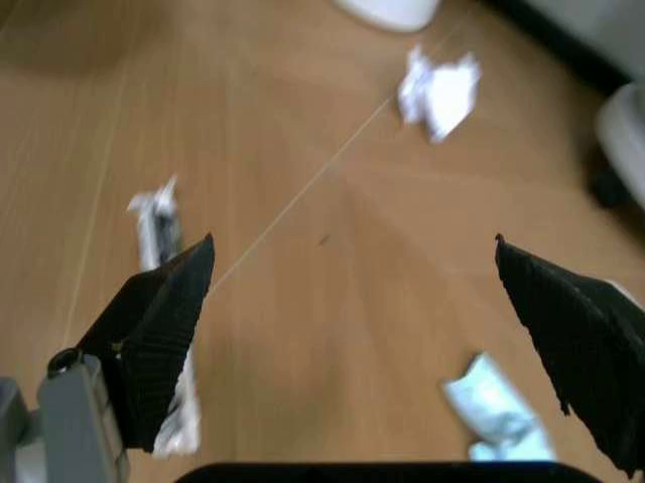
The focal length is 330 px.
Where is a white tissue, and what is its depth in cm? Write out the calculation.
Location: (437, 95)
Endpoints: (399, 87), (475, 102)
Size in the image = sqrt((475 - 399)^2 + (102 - 87)^2) = 77 px
Actual size ≈ 13.6 cm
Distance = focal length * actual size / size in the image = 330 * 13.6 / 77 = 58.3 cm
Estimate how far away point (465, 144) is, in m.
0.584
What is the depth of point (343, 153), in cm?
48.9
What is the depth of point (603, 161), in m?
0.704
